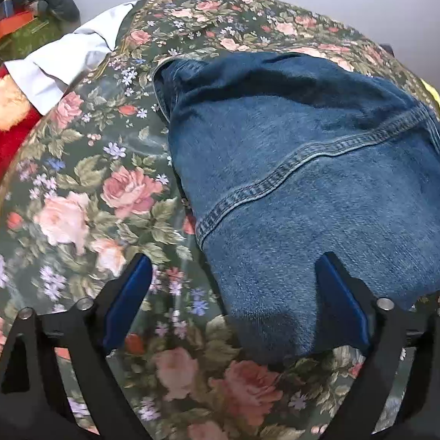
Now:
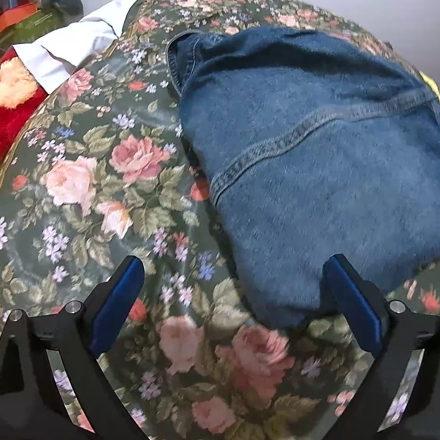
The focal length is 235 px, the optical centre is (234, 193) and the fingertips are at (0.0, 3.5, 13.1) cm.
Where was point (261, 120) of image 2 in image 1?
[241, 160]
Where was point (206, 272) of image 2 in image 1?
[199, 308]
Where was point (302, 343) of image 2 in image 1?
[290, 379]
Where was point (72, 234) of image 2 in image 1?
[68, 273]
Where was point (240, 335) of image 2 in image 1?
[232, 368]
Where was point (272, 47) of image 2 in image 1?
[252, 75]
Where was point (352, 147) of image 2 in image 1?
[334, 187]
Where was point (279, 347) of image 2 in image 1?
[268, 381]
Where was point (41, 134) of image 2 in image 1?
[32, 167]
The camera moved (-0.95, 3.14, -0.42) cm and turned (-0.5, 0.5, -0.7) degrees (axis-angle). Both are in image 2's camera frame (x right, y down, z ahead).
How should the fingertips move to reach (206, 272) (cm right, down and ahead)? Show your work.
Match in image 1: (199, 308)
Lens distortion: too large to triangulate
Depth ≈ 19.3 cm
Right of the camera ≈ -2.5 cm
Down from the camera ≈ 6.8 cm
From the fingertips = (right, down, depth) - fingertips = (-2.5, 6.8, 19.3) - (0.0, 3.5, 13.1) = (-2.5, 3.3, 6.2) cm
Would the fingertips close on that exact spot? no
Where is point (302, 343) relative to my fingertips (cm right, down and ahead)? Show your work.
Match in image 1: (290, 379)
Lens distortion: too large to triangulate
Depth ≈ 13.6 cm
Right of the camera ≈ 4.8 cm
Down from the camera ≈ 10.6 cm
From the fingertips = (right, down, depth) - fingertips = (4.8, 10.6, 13.6) - (0.0, 3.5, 13.1) = (4.8, 7.1, 0.5) cm
Would the fingertips close on that exact spot? no
